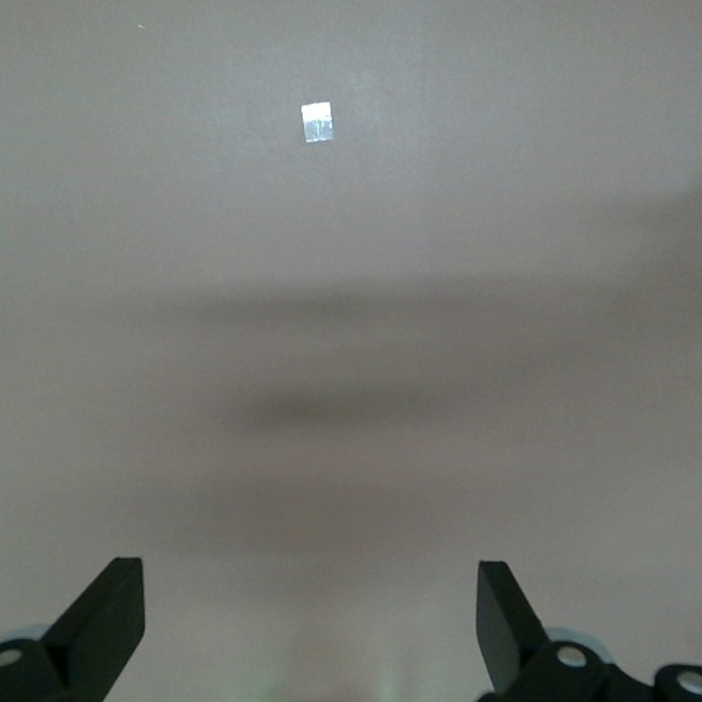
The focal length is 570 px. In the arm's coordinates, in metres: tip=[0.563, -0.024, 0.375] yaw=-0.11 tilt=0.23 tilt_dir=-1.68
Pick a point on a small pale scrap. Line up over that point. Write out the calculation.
Small pale scrap: pixel (316, 116)
Going straight down, the gripper lands at: (336, 298)
Gap right in the picture ≈ -0.013 m
Gap up in the picture ≈ 0.155 m
Picture right, in the arm's axes = (cos(yaw), sin(yaw)) = (cos(-0.11), sin(-0.11)) = (0.994, -0.110)
Picture up, in the arm's axes = (-sin(yaw), cos(yaw)) = (0.110, 0.994)
Move = gap right * picture right + gap up * picture up = -0.013 * (0.994, -0.110) + 0.155 * (0.110, 0.994) = (0.004, 0.155) m
Goal = tip + move = (0.563, -0.024) + (0.004, 0.155) = (0.567, 0.131) m
Length of the move = sqrt(0.004^2 + 0.155^2) = 0.155 m
Lined up before the move (within 0.02 m)? 0.155 >= 0.02, so no
